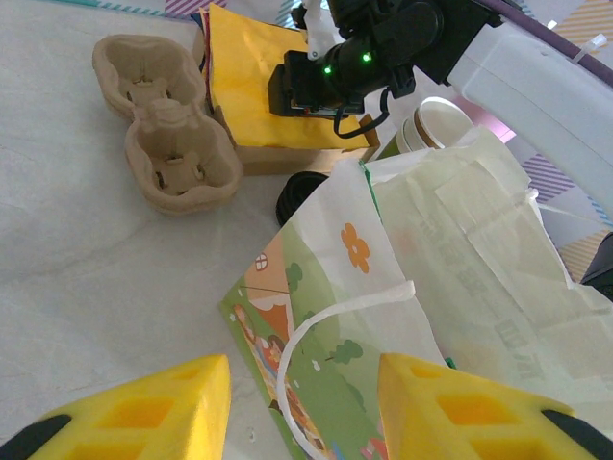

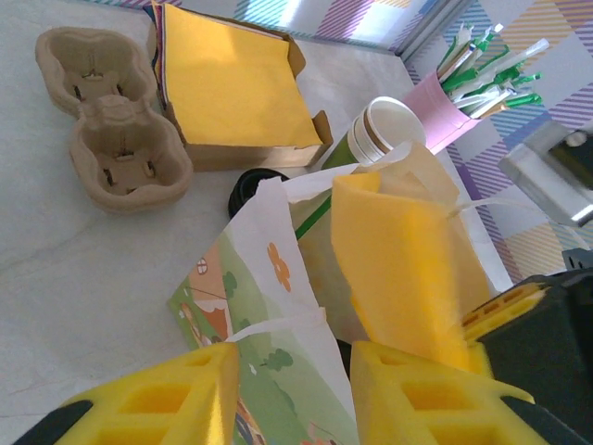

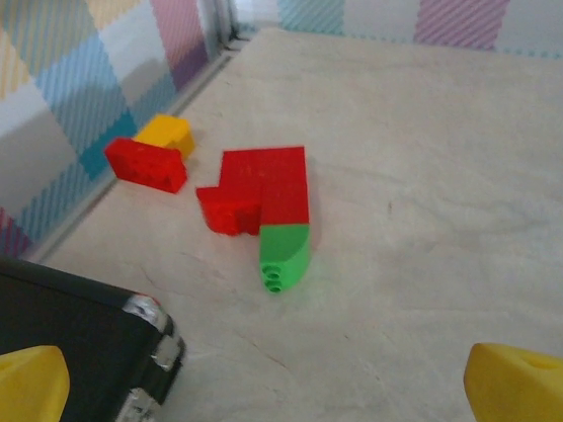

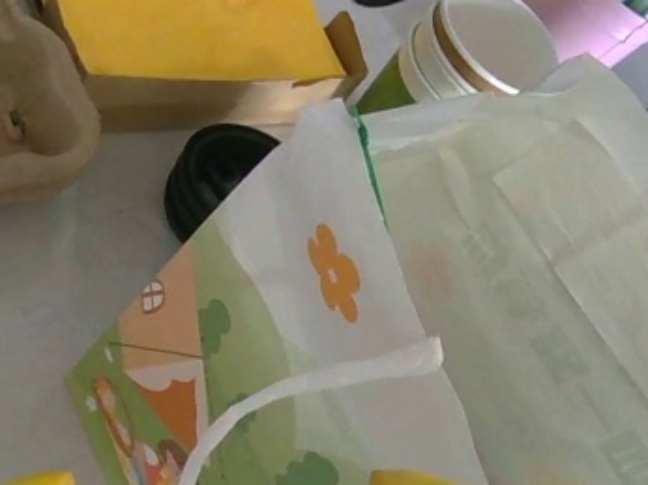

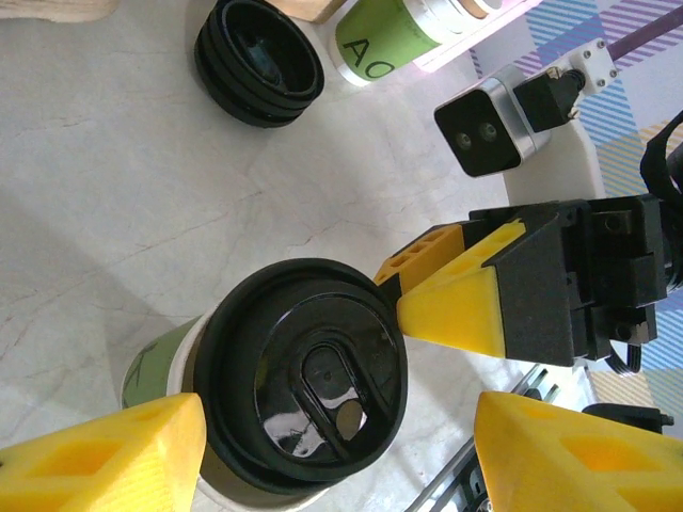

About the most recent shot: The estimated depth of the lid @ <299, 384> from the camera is 140mm.
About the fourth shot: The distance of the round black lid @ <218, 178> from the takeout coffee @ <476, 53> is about 167mm.
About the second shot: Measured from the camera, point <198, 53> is 468mm away.
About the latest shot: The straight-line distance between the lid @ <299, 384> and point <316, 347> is 14mm.
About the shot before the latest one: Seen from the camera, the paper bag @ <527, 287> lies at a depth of 294mm.
